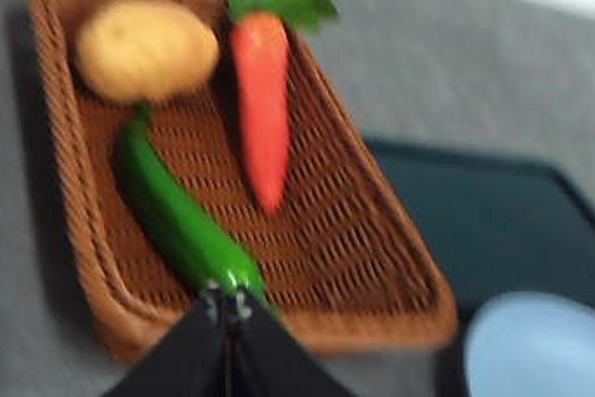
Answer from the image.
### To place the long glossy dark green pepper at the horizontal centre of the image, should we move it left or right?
right

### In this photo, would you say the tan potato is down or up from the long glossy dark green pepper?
up

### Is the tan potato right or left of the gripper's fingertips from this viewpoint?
left

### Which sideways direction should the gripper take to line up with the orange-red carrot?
right

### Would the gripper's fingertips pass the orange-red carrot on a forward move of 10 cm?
no

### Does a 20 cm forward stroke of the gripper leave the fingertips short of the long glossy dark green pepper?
yes

